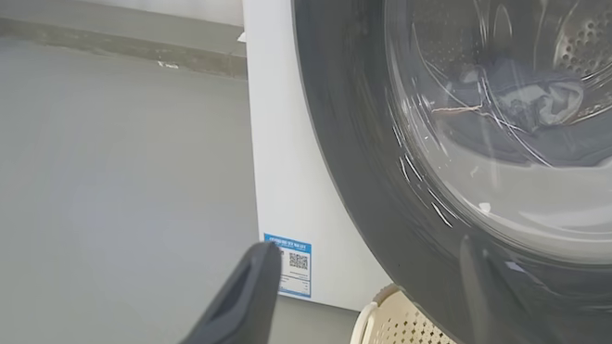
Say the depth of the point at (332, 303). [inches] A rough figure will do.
Close to 25 inches.
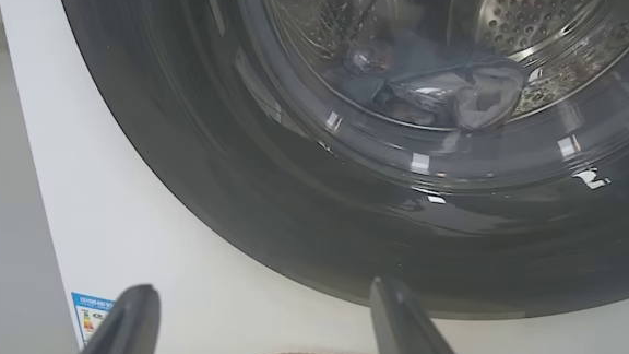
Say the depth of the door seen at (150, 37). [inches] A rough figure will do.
Close to 12 inches.
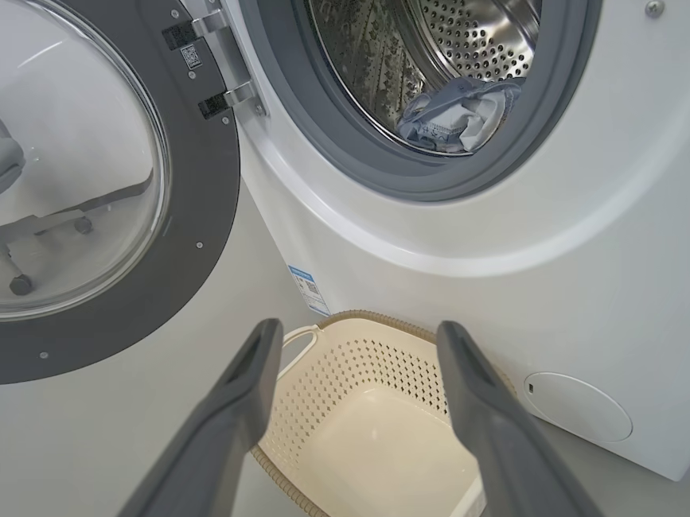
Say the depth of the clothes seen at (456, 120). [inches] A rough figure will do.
Close to 15 inches.
